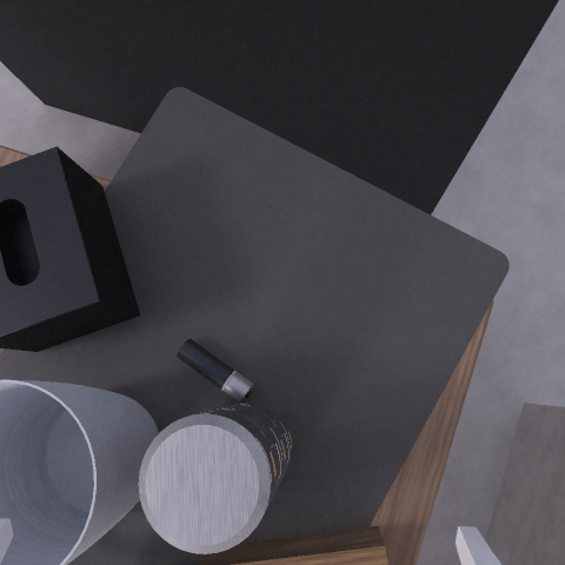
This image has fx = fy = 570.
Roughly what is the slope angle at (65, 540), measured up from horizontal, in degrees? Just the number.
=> 86
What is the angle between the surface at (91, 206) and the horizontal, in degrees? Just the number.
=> 90
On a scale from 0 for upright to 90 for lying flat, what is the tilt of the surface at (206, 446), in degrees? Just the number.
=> 90
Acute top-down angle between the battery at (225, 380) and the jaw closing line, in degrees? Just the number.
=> 34
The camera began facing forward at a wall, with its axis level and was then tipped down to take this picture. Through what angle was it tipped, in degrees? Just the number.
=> 79
